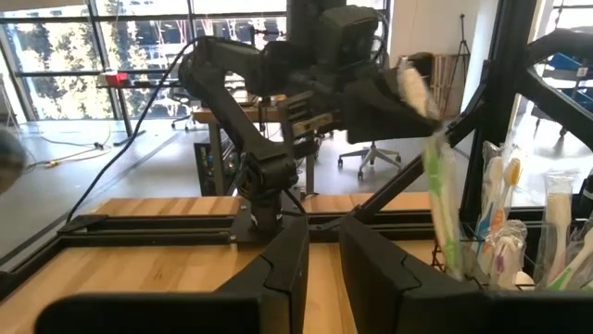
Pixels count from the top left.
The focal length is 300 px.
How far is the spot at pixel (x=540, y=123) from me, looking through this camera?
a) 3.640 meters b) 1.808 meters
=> a
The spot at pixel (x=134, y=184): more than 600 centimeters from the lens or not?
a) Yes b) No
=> b
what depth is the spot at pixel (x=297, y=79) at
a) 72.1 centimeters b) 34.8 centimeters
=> b
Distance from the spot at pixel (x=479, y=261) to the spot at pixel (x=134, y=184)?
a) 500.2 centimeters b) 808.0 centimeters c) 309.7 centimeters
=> c
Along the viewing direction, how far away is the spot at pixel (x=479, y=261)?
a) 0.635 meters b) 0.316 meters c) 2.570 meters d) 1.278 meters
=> b
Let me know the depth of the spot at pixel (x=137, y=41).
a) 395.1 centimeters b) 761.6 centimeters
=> a
